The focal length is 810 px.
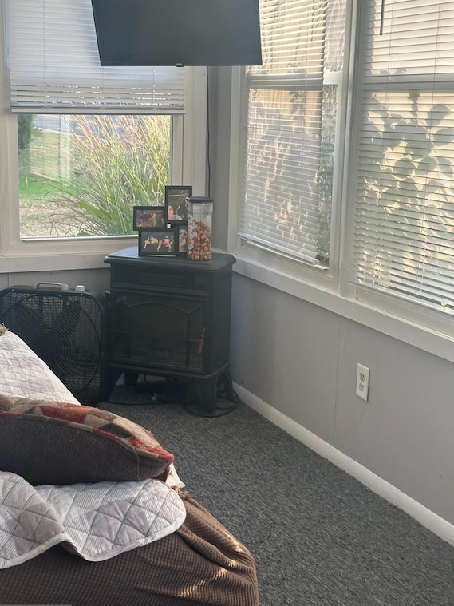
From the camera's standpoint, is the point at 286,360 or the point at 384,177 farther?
the point at 286,360

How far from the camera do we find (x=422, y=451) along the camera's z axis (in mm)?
2796

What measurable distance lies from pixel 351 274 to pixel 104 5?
5.26ft

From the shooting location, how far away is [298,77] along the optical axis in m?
3.40

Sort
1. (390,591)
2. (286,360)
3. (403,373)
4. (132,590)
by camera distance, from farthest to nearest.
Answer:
1. (286,360)
2. (403,373)
3. (390,591)
4. (132,590)

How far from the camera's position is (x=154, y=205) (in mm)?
4076

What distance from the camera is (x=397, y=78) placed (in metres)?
2.80

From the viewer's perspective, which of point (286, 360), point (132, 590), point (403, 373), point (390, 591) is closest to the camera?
point (132, 590)

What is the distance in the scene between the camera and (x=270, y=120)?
3649mm

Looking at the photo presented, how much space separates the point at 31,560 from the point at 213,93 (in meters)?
3.06

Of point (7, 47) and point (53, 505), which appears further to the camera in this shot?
point (7, 47)

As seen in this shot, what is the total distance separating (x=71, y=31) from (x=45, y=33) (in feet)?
0.40

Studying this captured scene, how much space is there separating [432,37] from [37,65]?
6.11 feet

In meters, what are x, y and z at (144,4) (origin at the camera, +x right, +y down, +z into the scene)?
(-0.35, -1.27, 3.46)

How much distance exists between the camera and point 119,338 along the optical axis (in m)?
3.81

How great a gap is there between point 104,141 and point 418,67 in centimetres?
175

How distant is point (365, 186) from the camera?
9.89ft

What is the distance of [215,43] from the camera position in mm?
3426

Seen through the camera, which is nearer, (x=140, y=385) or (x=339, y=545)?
(x=339, y=545)

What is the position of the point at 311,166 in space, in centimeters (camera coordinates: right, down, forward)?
(35, -56, 335)

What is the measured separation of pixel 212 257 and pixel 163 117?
31.2 inches

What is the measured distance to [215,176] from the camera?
4123mm

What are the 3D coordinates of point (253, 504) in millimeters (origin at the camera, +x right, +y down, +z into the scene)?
(94, 720, 2918)
